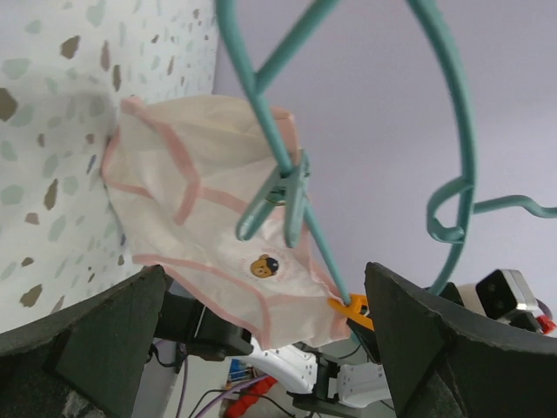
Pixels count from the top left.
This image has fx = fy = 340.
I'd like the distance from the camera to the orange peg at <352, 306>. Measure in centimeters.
29.5 cm

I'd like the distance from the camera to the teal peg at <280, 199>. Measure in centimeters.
16.9 cm

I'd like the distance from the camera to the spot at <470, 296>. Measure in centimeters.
34.2 cm

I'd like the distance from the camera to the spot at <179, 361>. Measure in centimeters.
84.1 cm

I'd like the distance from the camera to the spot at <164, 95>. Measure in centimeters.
37.2 cm

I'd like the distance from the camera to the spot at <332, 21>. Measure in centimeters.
50.9 cm

